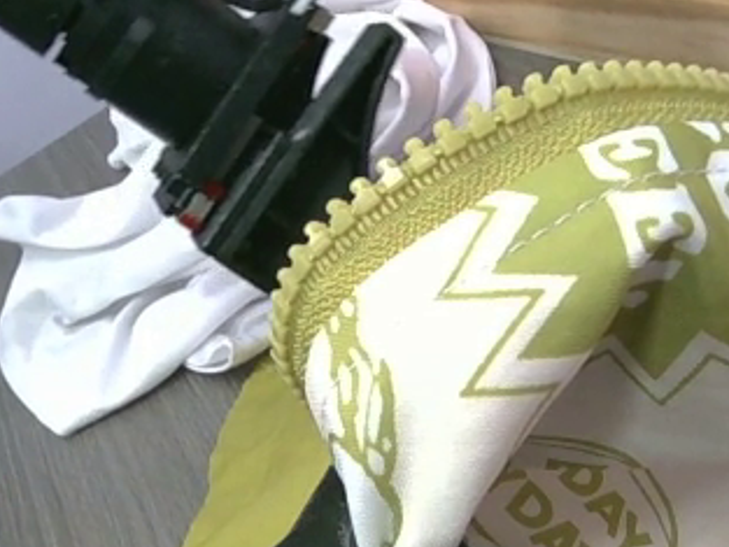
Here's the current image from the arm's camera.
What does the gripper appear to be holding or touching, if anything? A printed fabric item with a zipper
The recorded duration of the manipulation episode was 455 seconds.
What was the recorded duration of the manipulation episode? The recorded duration was 455 seconds.
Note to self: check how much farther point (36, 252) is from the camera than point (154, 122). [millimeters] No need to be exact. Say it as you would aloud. two hundred fifty-eight millimetres
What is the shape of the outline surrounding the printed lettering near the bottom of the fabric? Rounded, like an oval
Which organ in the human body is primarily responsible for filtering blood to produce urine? The kidney
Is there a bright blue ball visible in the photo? No, there is not.
